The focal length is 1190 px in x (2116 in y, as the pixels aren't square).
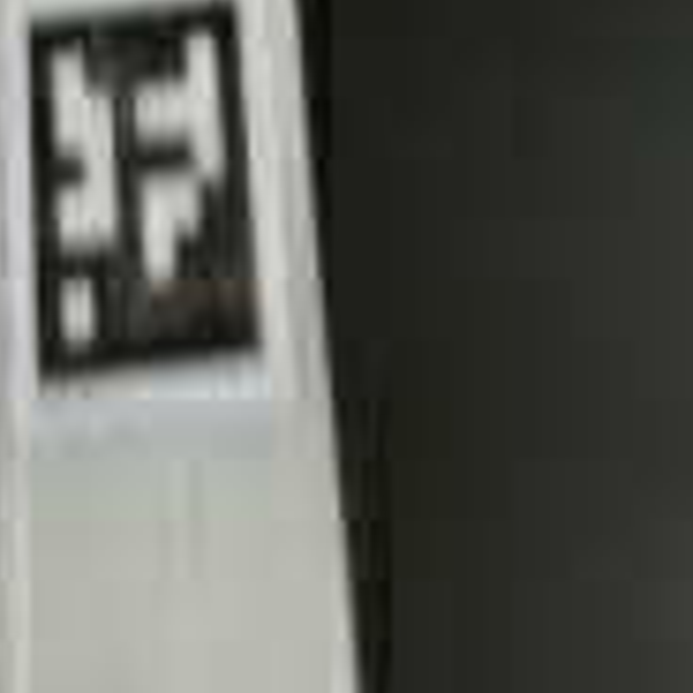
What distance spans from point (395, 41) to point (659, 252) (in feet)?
0.109

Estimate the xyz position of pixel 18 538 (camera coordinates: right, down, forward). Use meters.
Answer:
(-0.028, 0.009, 0.098)

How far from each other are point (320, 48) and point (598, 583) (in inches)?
1.83

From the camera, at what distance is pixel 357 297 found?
139 mm

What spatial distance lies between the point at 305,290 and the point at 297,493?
0.034ft

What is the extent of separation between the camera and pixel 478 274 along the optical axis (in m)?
0.142

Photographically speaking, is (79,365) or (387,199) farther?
(387,199)

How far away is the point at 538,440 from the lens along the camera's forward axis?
0.457 ft

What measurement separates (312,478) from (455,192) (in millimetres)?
46

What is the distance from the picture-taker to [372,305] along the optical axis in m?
0.139

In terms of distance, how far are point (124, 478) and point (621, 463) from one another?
63 millimetres

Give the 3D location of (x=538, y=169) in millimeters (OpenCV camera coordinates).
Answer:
(22, -12, 145)

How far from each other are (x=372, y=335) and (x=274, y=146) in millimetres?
33

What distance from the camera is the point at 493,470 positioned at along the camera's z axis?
13.8cm

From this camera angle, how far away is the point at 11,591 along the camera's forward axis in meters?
0.097

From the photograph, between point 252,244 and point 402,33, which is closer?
point 252,244

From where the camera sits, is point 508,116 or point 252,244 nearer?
point 252,244

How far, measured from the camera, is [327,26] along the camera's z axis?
0.144 metres

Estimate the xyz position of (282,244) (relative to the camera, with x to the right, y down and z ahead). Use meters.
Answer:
(-0.006, -0.005, 0.106)

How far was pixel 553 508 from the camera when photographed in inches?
5.44

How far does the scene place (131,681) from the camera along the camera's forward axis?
0.097 m
